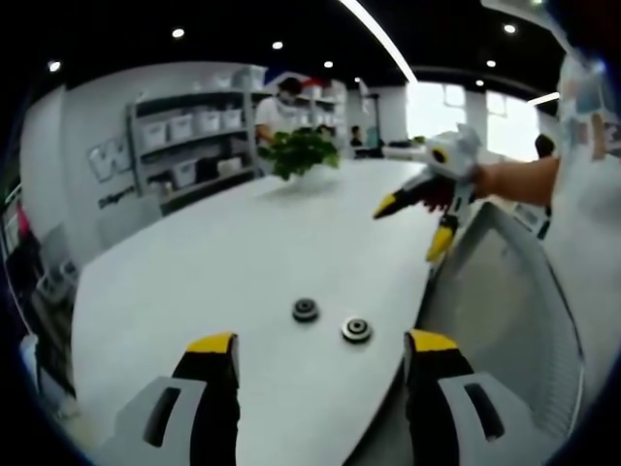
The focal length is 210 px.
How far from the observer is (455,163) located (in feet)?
0.708

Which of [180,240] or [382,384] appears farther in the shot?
[180,240]

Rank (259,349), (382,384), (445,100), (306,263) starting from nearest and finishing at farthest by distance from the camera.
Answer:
(382,384)
(259,349)
(306,263)
(445,100)

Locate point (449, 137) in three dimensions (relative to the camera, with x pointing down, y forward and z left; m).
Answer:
(-0.135, 0.210, -0.176)

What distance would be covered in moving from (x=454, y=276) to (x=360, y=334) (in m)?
0.205

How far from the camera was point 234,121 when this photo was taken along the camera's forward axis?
203.5 centimetres

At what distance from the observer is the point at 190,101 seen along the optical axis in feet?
5.428

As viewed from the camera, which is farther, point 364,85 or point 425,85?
point 425,85

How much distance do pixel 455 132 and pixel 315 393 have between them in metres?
0.387

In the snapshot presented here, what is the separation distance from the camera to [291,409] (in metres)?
0.183

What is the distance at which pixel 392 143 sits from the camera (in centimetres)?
338.7

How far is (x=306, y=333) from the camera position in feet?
0.950

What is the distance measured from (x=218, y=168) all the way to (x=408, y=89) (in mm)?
4541

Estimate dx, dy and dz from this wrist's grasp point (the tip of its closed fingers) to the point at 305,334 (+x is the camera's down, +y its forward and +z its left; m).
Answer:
(0.086, 0.173, 0.023)

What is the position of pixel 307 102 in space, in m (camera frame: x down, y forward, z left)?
(-2.443, 3.121, 0.191)

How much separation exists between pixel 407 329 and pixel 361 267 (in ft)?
0.573

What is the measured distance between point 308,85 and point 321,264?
3.781 meters

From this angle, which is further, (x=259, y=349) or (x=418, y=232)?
(x=418, y=232)

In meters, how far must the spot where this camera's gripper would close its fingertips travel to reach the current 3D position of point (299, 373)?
0.167

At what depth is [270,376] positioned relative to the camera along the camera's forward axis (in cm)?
22.6

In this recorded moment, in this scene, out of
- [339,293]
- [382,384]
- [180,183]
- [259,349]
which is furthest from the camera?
[180,183]

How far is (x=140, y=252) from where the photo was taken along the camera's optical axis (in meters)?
0.570

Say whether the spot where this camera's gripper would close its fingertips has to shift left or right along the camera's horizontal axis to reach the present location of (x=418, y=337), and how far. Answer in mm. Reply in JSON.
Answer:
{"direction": "right", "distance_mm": 52}

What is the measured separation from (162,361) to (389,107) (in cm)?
544.8

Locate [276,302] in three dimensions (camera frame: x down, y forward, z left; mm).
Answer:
(114, 352, 75)

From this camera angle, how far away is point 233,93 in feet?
6.274

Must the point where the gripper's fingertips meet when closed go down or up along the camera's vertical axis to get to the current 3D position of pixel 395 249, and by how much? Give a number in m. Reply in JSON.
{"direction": "up", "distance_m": 0.034}
